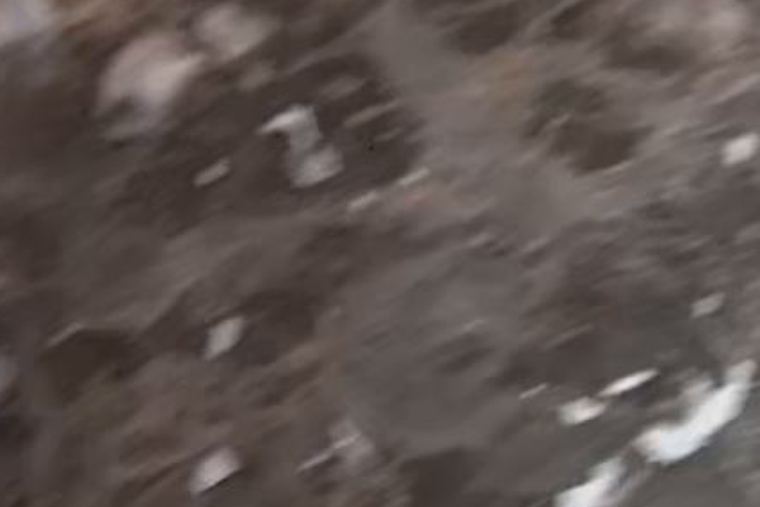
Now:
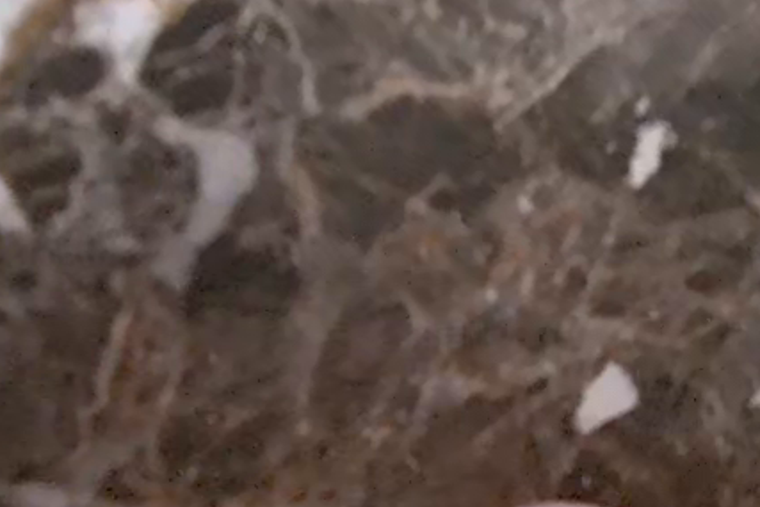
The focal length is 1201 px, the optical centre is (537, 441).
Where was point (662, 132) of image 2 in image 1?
[234, 323]
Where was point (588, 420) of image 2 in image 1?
[202, 484]
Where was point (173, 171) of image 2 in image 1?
out of view
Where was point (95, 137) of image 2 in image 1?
out of view
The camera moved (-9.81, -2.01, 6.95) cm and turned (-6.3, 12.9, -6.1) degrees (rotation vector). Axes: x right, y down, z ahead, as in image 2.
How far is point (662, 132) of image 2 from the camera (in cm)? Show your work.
In image 1: (234, 323)
Lens distortion: small, but non-square pixels can throw off triangulation
Depth ≈ 10.4 cm
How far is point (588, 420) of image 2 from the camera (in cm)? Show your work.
In image 1: (202, 484)
Lens distortion: small
Without the rotation = (202, 484) rotated by (6.3, -12.9, 6.1) degrees = (-112, 294)
Parallax in x = -112 - 588 = -700 px
Pixels from centre = -112 - 537 = -649 px
Depth = (focal length * move right - pixels from centre * move ahead) / parallax = (1201 * (-9.81) - (-649) * 6.95) / (-700) = (-11781.81 - (-4510.55)) / (-700) = -7271.26 / (-700) = 10.4 cm
